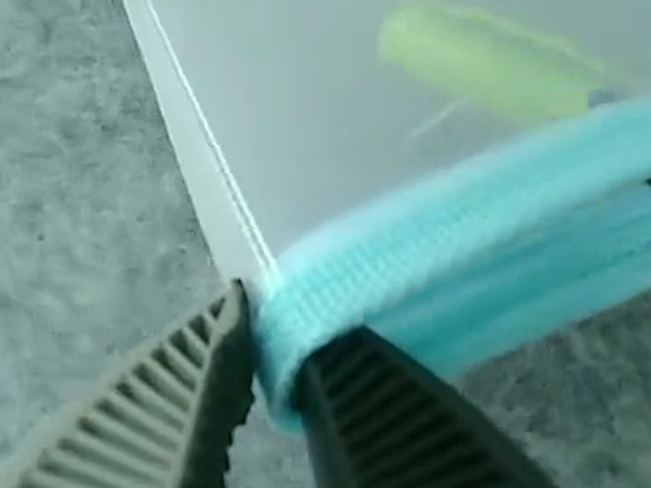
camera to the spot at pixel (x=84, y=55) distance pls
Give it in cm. 21.3 centimeters
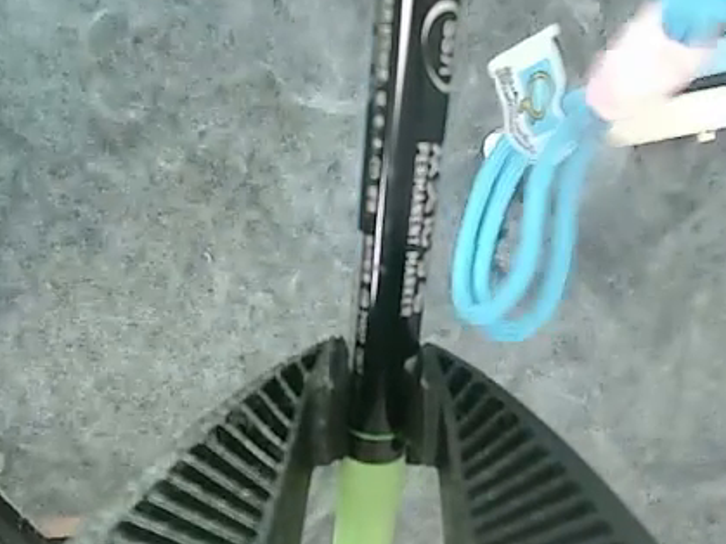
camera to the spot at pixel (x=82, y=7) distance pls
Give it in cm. 22.2 centimeters
